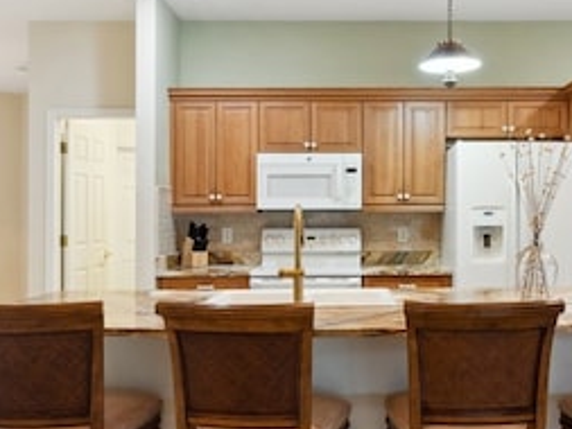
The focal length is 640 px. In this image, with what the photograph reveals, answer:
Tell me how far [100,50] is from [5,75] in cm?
243

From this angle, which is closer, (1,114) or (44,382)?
(44,382)

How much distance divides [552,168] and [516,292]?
1.74m

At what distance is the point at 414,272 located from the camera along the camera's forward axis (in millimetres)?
4522

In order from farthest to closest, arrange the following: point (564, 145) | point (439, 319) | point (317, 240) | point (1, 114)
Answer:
point (1, 114), point (317, 240), point (564, 145), point (439, 319)

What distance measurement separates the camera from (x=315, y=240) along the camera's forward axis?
16.1ft

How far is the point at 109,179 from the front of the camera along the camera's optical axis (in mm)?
5821

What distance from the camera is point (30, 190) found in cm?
505

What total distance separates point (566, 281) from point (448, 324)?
2.77 metres

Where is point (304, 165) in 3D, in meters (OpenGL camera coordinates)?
(0.16, 0.34, -4.64)

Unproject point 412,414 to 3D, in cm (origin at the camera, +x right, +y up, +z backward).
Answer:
(36, -57, -176)

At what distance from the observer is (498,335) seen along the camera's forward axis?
1703 mm

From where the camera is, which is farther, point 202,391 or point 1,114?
point 1,114

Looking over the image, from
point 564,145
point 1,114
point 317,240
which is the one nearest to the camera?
point 564,145

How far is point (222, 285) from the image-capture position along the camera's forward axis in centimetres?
447

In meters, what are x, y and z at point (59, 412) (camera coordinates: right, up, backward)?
(-0.63, -0.56, -1.88)

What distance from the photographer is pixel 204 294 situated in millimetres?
2817

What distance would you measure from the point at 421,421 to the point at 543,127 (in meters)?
3.43

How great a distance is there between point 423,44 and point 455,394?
148 inches

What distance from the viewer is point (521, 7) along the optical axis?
4.57 m

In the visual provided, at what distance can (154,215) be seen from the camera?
443cm

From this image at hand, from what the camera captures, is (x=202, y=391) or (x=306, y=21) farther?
(x=306, y=21)

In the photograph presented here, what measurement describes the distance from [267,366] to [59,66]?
404 cm
